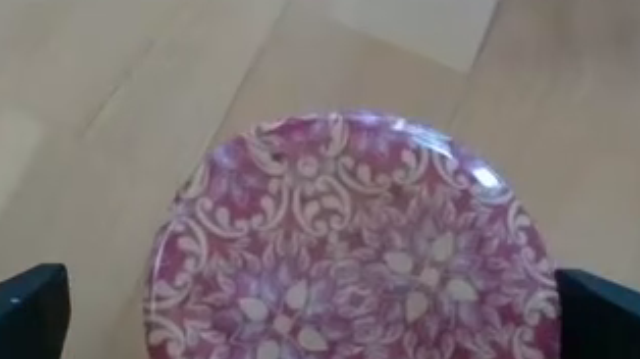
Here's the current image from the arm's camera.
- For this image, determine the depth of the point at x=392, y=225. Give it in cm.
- 10.5 centimetres
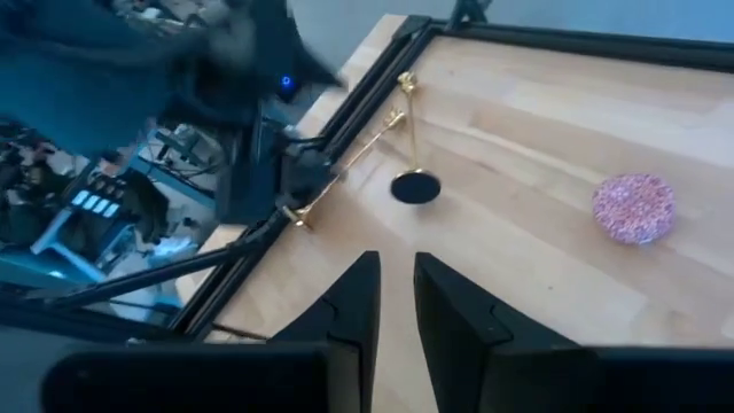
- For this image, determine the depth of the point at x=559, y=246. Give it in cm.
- 39.1 centimetres
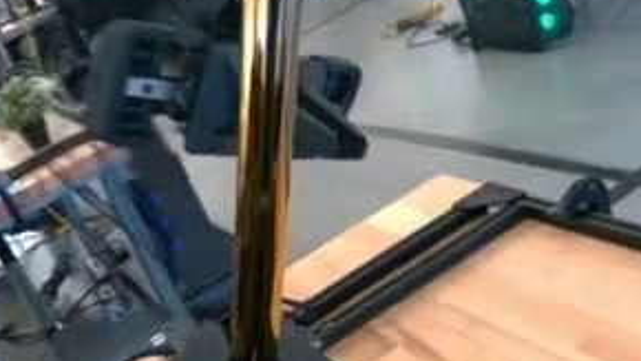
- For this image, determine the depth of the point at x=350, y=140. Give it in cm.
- 38.0 centimetres
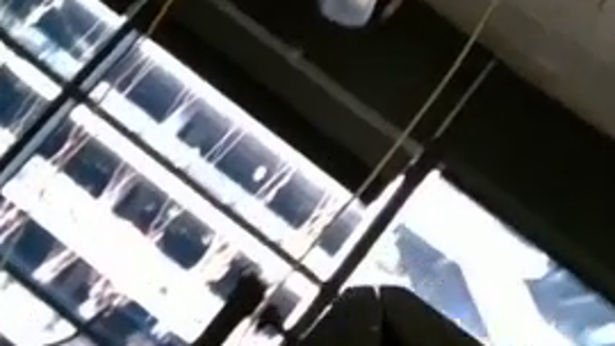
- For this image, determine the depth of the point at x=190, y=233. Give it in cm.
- 353.6 centimetres
